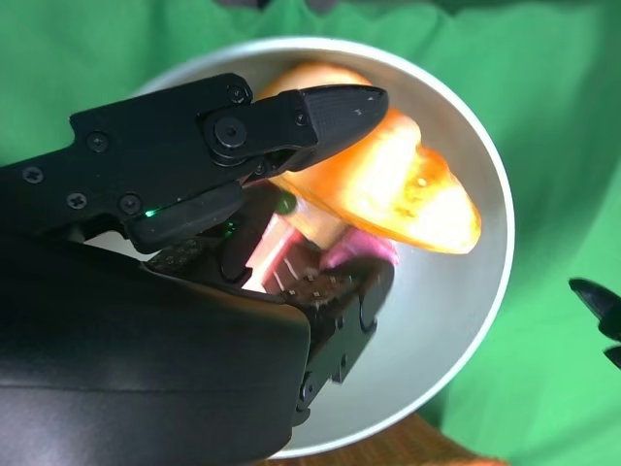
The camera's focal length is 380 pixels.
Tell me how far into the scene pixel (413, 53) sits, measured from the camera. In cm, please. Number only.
22.3
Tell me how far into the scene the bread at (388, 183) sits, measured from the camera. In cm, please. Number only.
12.6
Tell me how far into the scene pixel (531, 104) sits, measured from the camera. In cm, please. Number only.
25.5
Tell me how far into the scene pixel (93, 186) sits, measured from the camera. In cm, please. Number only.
6.7
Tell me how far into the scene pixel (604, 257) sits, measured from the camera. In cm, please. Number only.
31.7
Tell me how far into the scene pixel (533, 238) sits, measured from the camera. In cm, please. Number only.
30.1
